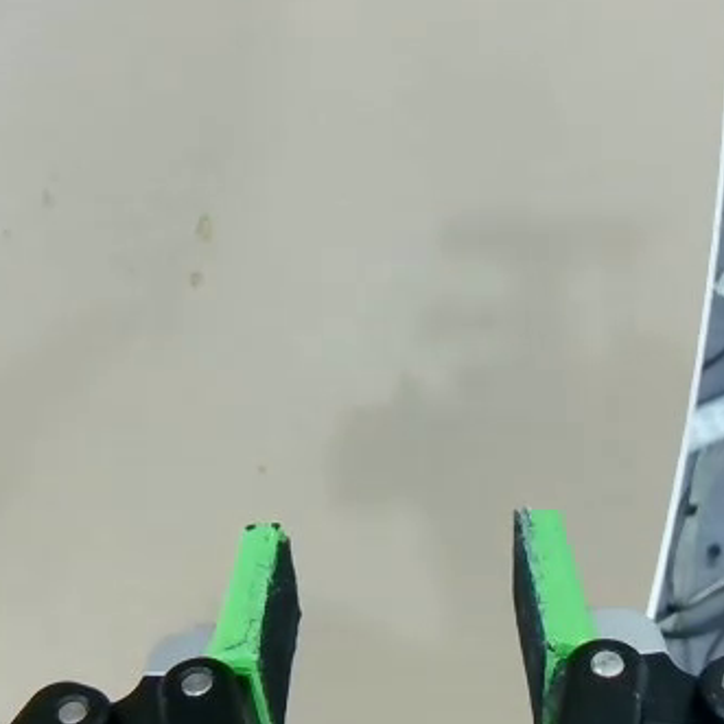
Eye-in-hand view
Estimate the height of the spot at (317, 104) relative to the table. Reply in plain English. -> Relative to the table, the height of the spot at (317, 104) is 0.0 centimetres.
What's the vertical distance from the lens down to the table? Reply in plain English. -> The camera is 34.2 centimetres above the table.
